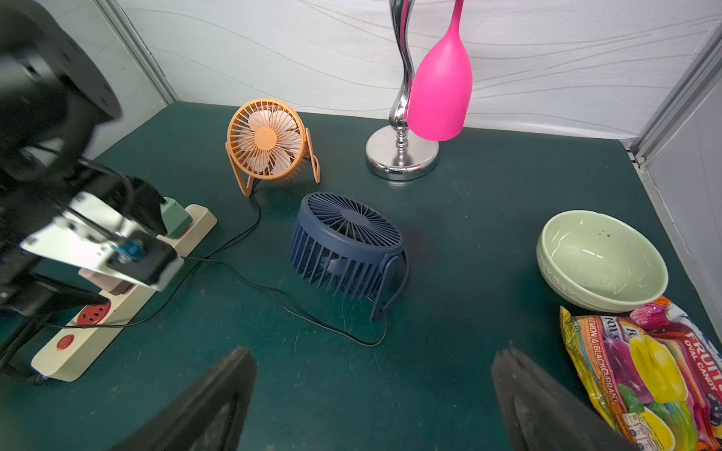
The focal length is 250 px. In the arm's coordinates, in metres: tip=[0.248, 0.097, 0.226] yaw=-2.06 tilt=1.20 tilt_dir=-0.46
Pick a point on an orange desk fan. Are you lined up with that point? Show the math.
Orange desk fan: at (267, 141)
Spot straight below the gripper: (386, 427)
Error right in the image ≈ -0.186 m
Error up in the image ≈ 0.349 m
Image right, in the arm's axes = (cos(yaw), sin(yaw)) = (cos(-2.06), sin(-2.06)) = (-0.470, -0.883)
Image up, in the arm's axes = (-sin(yaw), cos(yaw)) = (0.883, -0.470)
Move = error right × image right + error up × image up = -0.186 × (-0.470, -0.883) + 0.349 × (0.883, -0.470) = (0.396, 0.000) m
Goal = tip + move = (0.248, 0.097) + (0.396, 0.000) = (0.644, 0.097) m
Distance to move = √(0.396² + 0.000²) = 0.396 m
Lined up (within 0.02 m)? 0.396 ≥ 0.02, so no
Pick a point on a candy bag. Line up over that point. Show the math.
Candy bag: at (657, 374)
Spot straight below the gripper: (386, 427)
Error right in the image ≈ 0.232 m
Error up in the image ≈ 0.028 m
Image right, in the arm's axes = (cos(yaw), sin(yaw)) = (cos(-2.06), sin(-2.06)) = (-0.470, -0.883)
Image up, in the arm's axes = (-sin(yaw), cos(yaw)) = (0.883, -0.470)
Move = error right × image right + error up × image up = 0.232 × (-0.470, -0.883) + 0.028 × (0.883, -0.470) = (-0.084, -0.218) m
Goal = tip + move = (0.248, 0.097) + (-0.084, -0.218) = (0.164, -0.121) m
Distance to move = √((-0.084)² + (-0.218)²) = 0.234 m
Lined up to begin with (within 0.02 m)? 0.234 ≥ 0.02, so no
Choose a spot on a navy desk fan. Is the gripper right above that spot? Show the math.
Navy desk fan: at (348, 247)
Spot straight below the gripper: (386, 427)
Error right in the image ≈ -0.029 m
Error up in the image ≈ 0.120 m
Image right, in the arm's axes = (cos(yaw), sin(yaw)) = (cos(-2.06), sin(-2.06)) = (-0.470, -0.883)
Image up, in the arm's axes = (-sin(yaw), cos(yaw)) = (0.883, -0.470)
Move = error right × image right + error up × image up = -0.029 × (-0.470, -0.883) + 0.120 × (0.883, -0.470) = (0.120, -0.031) m
Goal = tip + move = (0.248, 0.097) + (0.120, -0.031) = (0.368, 0.066) m
Distance to move = √(0.120² + (-0.031)²) = 0.124 m
Lined up (within 0.02 m)? 0.124 ≥ 0.02, so no
